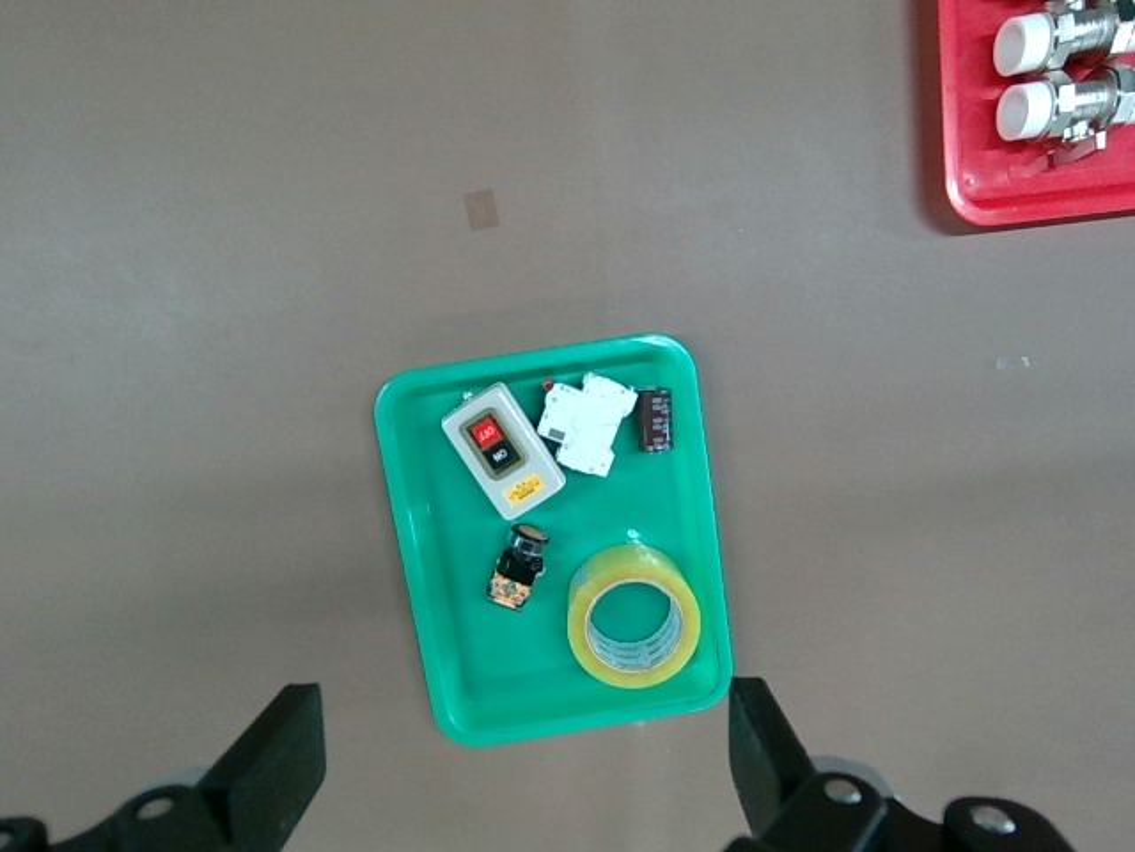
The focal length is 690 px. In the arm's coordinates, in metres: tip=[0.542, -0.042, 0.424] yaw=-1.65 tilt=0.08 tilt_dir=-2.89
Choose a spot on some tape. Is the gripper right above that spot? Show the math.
Tape: pixel (634, 563)
Going straight down, the gripper lands at: (547, 432)
Offset right in the picture ≈ 0.068 m
Offset up in the picture ≈ -0.109 m
Picture right, in the arm's axes = (cos(yaw), sin(yaw)) = (cos(-1.65), sin(-1.65)) = (-0.079, -0.997)
Picture up, in the arm's axes = (-sin(yaw), cos(yaw)) = (0.997, -0.079)
Move = offset right * picture right + offset up * picture up = 0.068 * (-0.079, -0.997) + (-0.109) * (0.997, -0.079) = (-0.114, -0.059) m
New position = tip + move = (0.542, -0.042) + (-0.114, -0.059) = (0.428, -0.101) m
Distance to move = sqrt((-0.114)^2 + (-0.059)^2) = 0.128 m
Lined up (within 0.02 m)? 0.128 >= 0.02, so no
